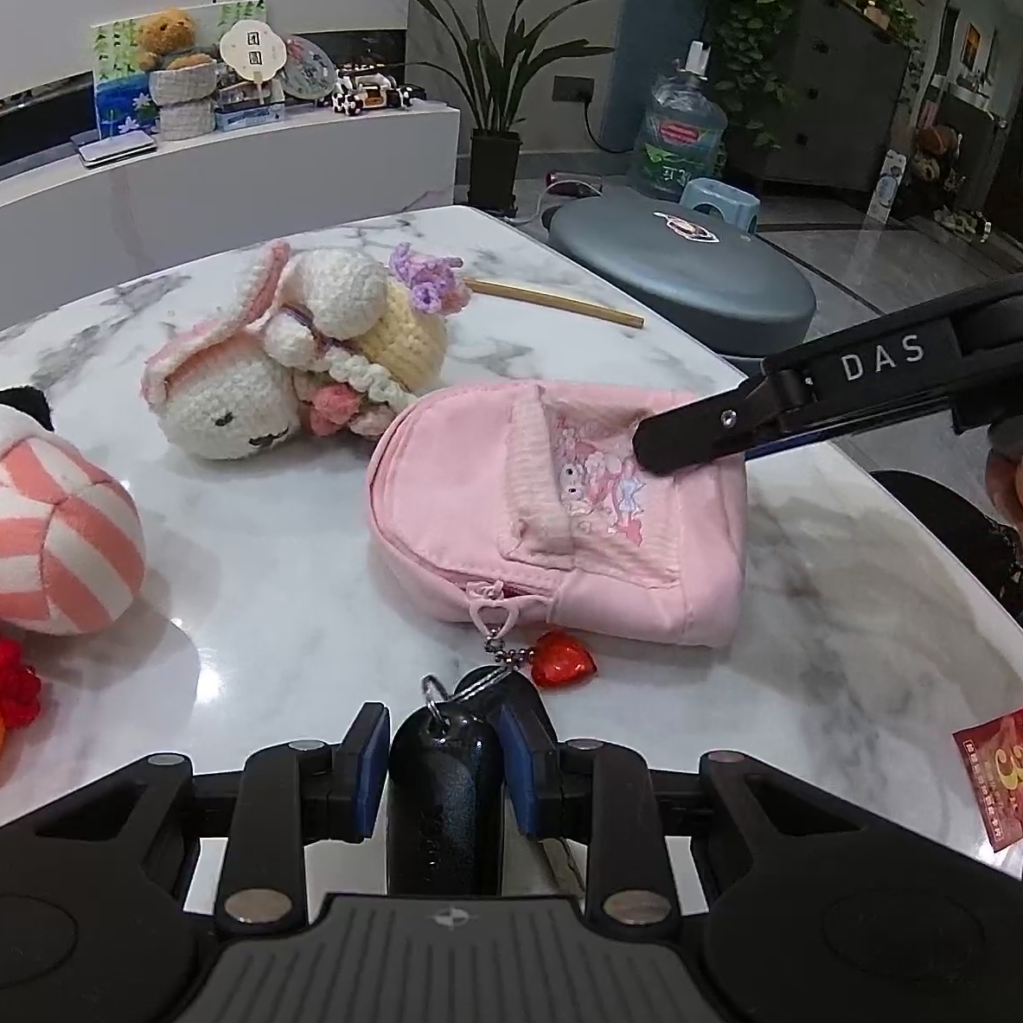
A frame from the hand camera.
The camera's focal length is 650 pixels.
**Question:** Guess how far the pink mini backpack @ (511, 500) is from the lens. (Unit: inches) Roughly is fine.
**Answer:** The pink mini backpack @ (511, 500) lies at roughly 7 in from the camera.

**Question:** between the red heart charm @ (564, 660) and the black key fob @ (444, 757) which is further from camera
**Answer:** Between the red heart charm @ (564, 660) and the black key fob @ (444, 757), the object deeper in the scene is the red heart charm.

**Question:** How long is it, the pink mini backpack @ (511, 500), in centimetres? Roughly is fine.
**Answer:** Taking its longest dimension, the pink mini backpack @ (511, 500) measures about 11 cm.

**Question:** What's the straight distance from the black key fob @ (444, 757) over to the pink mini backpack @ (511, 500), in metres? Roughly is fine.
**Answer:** A string stretched from the black key fob @ (444, 757) to the pink mini backpack @ (511, 500) would measure 0.08 m.

